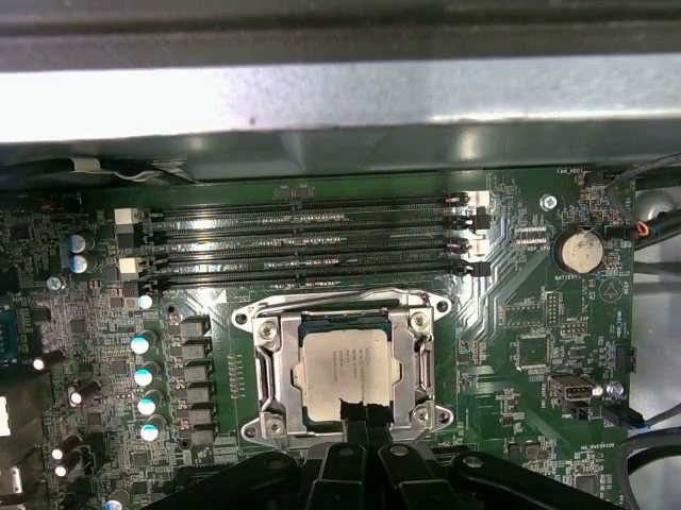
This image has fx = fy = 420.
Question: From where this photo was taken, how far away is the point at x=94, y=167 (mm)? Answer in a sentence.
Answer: By my estimate, the point at x=94, y=167 is 148 millimetres from the camera.

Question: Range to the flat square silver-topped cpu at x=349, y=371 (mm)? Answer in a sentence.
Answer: The flat square silver-topped cpu at x=349, y=371 lies at roughly 196 millimetres from the camera.

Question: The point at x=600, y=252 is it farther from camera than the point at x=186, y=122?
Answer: yes

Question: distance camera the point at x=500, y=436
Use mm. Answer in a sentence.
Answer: Seen from the camera, the point at x=500, y=436 lies at a depth of 213 millimetres.

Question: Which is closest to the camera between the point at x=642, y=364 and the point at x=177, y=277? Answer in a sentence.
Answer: For the point at x=642, y=364 versus the point at x=177, y=277, closer to the camera is the point at x=177, y=277.

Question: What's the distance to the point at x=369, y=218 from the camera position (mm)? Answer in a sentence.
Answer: The z-distance from the camera to the point at x=369, y=218 is 194 millimetres.

